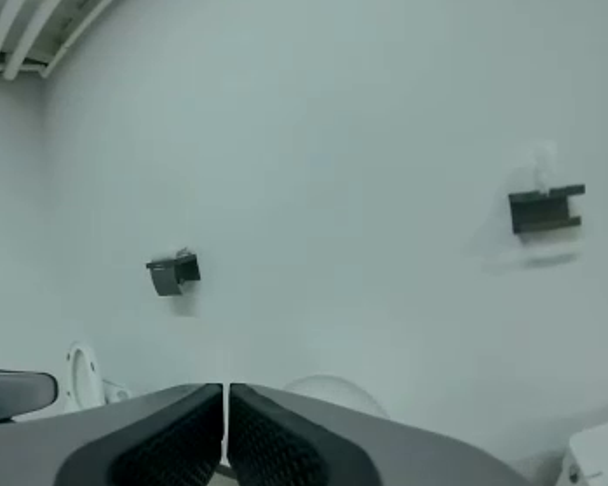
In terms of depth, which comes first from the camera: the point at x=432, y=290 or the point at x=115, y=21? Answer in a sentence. The point at x=432, y=290 is in front.
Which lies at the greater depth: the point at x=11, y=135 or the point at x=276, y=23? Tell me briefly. The point at x=11, y=135, I'd say.
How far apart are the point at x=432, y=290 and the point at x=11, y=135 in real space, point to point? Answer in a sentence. That's roughly 2287 mm.
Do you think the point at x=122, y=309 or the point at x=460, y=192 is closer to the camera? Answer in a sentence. The point at x=460, y=192 sits closer.
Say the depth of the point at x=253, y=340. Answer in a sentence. The point at x=253, y=340 sits about 862 mm away.
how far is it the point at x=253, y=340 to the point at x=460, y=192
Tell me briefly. Looks like 754 mm.
